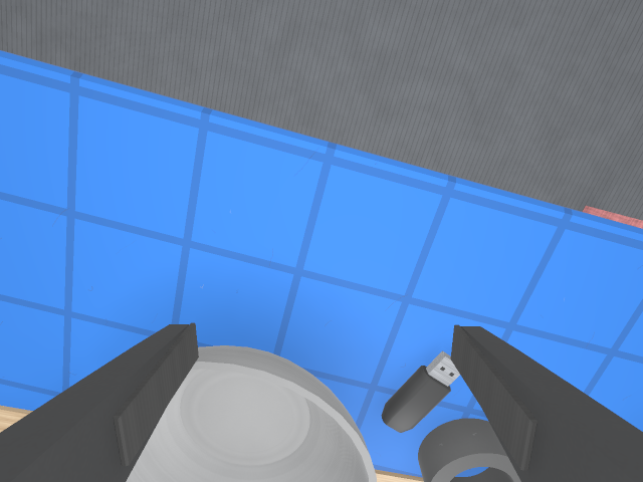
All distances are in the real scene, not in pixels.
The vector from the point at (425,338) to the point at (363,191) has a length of 8 cm.
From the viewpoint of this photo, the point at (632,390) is 16 cm away.
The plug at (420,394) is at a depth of 15 cm.
